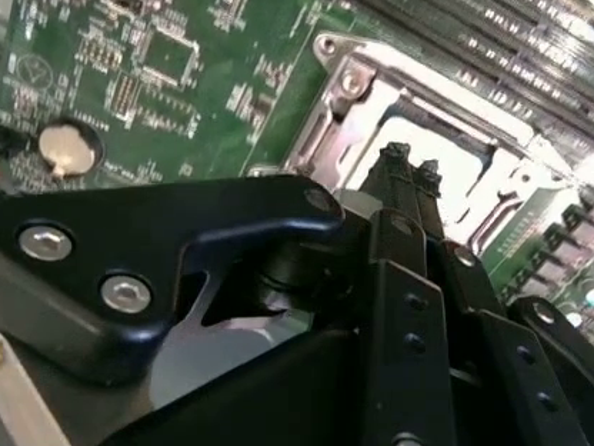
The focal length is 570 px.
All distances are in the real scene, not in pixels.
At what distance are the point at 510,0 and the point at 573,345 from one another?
0.110 m

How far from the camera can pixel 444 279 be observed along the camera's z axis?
113 millimetres

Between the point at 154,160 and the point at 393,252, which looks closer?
the point at 393,252

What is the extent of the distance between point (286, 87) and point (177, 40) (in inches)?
1.51

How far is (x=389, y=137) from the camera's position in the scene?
190mm

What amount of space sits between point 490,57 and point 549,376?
0.121m

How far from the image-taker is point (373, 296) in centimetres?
8.9

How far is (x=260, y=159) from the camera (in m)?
0.211

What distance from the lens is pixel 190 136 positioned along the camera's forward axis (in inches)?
8.26

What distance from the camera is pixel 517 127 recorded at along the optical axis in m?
0.188

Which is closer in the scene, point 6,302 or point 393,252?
point 6,302

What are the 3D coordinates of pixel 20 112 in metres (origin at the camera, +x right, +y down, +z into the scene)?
(-0.099, -0.040, 0.214)

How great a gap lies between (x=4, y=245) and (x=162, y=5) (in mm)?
134

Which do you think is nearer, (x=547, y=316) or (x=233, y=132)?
(x=547, y=316)

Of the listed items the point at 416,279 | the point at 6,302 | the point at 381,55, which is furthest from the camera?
the point at 381,55

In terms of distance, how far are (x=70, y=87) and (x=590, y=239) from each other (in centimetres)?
19.6

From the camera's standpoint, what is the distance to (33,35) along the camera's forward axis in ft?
0.649

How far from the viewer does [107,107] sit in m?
0.208

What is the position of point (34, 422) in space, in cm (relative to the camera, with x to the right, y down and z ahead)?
(-3.1, 2.4, 7.1)

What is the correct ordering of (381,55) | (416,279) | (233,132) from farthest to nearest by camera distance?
(233,132), (381,55), (416,279)

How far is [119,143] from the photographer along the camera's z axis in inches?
8.50

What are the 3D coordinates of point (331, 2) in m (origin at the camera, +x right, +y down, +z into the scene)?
(0.011, -0.069, 0.176)

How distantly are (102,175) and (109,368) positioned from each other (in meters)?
0.165
